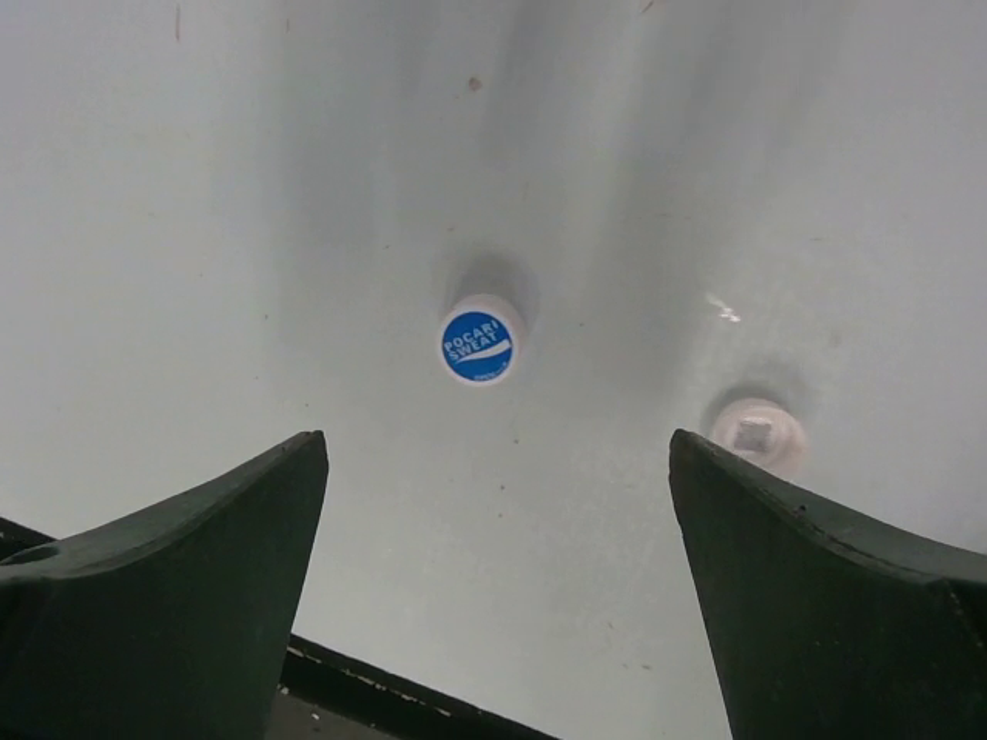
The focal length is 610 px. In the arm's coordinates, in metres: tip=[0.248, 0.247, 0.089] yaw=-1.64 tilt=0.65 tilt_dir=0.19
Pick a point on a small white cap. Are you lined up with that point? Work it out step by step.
Small white cap: pixel (485, 332)
Spot straight below the gripper: (536, 367)
Error right in the picture ≈ -0.015 m
Error up in the picture ≈ 0.016 m
Picture right, in the arm's axes = (cos(yaw), sin(yaw)) = (cos(-1.64), sin(-1.64)) = (-0.069, -0.998)
Picture up, in the arm's axes = (-sin(yaw), cos(yaw)) = (0.998, -0.069)
Move = error right * picture right + error up * picture up = -0.015 * (-0.069, -0.998) + 0.016 * (0.998, -0.069) = (0.017, 0.014) m
Target = tip + move = (0.248, 0.247) + (0.017, 0.014) = (0.265, 0.261) m
Distance to move = sqrt(0.017^2 + 0.014^2) = 0.022 m
Lined up (within 0.02 m)? 0.022 >= 0.02, so no
